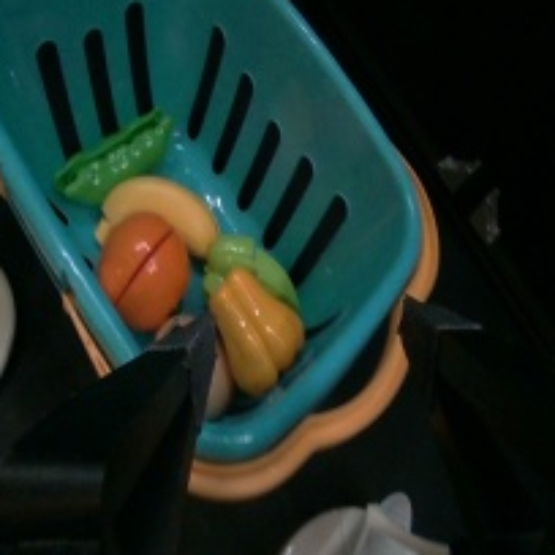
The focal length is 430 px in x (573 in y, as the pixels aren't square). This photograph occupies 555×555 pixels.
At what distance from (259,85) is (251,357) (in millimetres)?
134

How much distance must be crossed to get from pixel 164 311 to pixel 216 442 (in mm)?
110

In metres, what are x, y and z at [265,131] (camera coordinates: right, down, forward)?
(-0.008, -0.074, 0.288)

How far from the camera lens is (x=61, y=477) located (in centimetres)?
7.2

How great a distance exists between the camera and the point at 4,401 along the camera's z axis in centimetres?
25.2

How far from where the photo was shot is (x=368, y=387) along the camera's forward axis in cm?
20.2

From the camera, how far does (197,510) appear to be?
26.5 cm

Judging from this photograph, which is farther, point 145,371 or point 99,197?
point 99,197

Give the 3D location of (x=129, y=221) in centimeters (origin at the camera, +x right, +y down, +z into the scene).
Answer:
(-9.0, -2.5, 26.0)

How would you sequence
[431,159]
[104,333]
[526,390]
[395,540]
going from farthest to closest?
[431,159], [395,540], [104,333], [526,390]

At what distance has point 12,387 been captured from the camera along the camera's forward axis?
255mm

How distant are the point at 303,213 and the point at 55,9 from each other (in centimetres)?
16.8

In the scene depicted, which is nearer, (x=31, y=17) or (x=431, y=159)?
(x=31, y=17)

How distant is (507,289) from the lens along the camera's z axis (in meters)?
0.397

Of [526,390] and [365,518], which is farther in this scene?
[365,518]

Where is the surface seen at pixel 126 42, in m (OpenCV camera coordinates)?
(-0.096, -0.112, 0.271)

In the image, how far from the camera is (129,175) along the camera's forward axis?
0.933 ft

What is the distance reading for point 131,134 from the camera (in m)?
0.288

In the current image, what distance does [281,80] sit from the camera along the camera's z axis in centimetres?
26.7

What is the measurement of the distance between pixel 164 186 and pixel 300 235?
93 millimetres

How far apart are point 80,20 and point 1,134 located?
4.12 inches

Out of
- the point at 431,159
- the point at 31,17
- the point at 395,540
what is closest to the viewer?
the point at 31,17

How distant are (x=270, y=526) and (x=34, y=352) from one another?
168 millimetres
